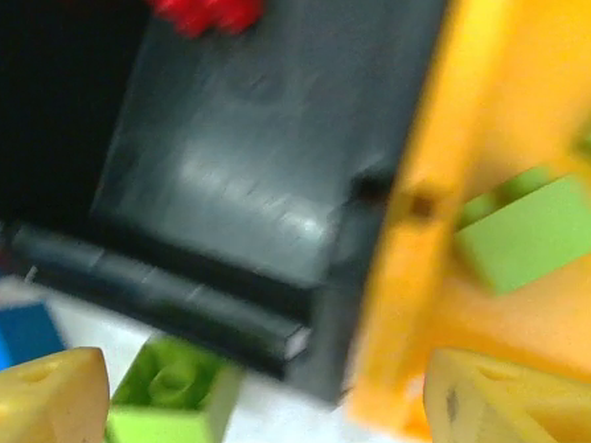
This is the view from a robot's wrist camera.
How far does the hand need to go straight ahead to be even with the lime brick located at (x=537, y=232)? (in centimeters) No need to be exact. around 4 cm
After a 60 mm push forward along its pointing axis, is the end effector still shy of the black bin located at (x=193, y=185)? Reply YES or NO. YES
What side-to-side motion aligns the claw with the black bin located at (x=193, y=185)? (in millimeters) 26 mm to the left
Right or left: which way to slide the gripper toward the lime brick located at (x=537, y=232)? right
